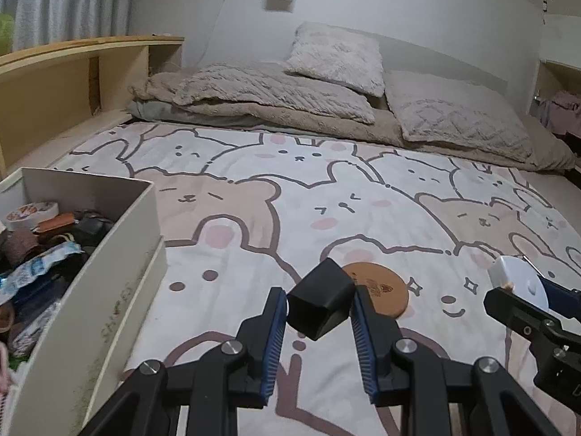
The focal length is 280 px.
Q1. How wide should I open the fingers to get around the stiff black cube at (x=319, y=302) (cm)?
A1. approximately 3.3 centimeters

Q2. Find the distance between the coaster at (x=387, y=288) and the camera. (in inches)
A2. approximately 12.8 inches

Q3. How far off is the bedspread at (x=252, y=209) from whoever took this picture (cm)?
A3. approximately 46.0 centimeters

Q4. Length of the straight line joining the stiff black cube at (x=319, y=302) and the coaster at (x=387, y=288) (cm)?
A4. approximately 23.9 centimeters

